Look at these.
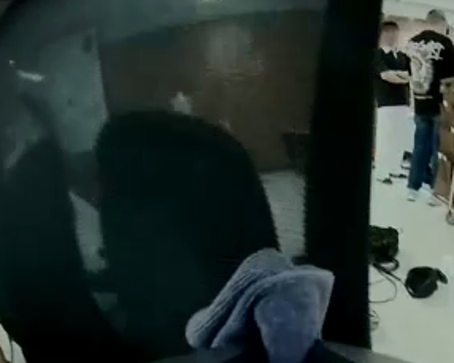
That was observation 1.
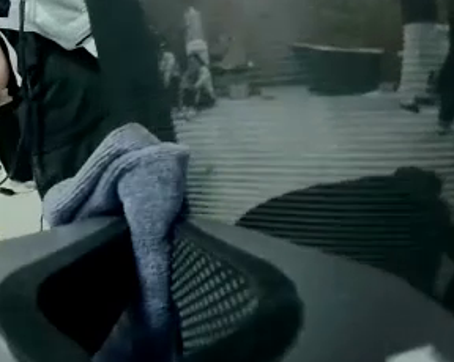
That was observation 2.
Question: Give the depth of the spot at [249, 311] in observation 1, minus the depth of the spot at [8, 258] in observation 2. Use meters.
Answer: 0.038 meters

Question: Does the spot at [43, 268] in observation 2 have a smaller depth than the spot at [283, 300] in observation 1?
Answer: yes

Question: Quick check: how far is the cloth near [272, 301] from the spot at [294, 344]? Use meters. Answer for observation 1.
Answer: 0.021 meters

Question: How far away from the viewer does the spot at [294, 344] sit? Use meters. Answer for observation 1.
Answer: 0.081 meters

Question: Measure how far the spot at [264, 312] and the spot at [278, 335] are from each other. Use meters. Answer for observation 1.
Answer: 0.011 meters

